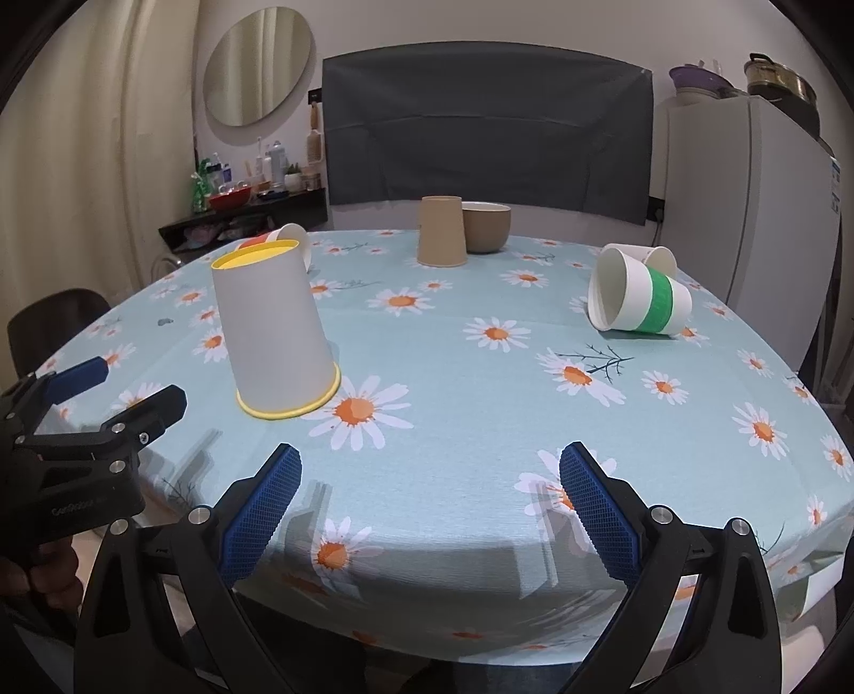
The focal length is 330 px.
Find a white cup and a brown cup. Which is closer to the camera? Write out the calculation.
White cup: at (630, 294), depth: about 22.2 cm
Brown cup: at (440, 213), depth: about 37.8 cm
Comparison: 22.2 < 37.8
Closer to the camera: white cup
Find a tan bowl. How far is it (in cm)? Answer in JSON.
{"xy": [484, 220], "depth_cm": 41.9}
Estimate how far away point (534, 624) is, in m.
0.09
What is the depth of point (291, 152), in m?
1.01
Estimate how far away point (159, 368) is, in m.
0.22
